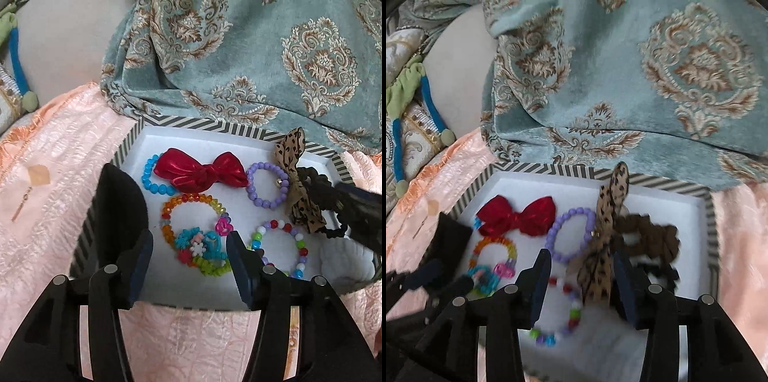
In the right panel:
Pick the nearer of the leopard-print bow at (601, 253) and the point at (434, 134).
That would be the leopard-print bow at (601, 253).

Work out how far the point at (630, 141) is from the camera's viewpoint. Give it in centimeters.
I'd say 27.2 centimeters.

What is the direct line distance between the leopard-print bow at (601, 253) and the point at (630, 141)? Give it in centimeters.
I'd say 18.8 centimeters.

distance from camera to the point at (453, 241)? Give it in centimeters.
Roughly 18.8 centimeters from the viewpoint.

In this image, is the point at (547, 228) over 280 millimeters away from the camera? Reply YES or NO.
NO.

